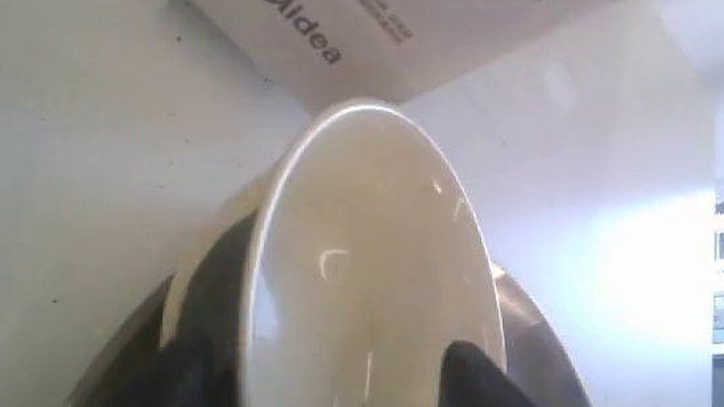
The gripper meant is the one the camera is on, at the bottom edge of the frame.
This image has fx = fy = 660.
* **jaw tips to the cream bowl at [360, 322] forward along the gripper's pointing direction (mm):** 81
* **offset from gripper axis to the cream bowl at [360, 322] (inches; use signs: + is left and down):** [-0.4, 1.3]
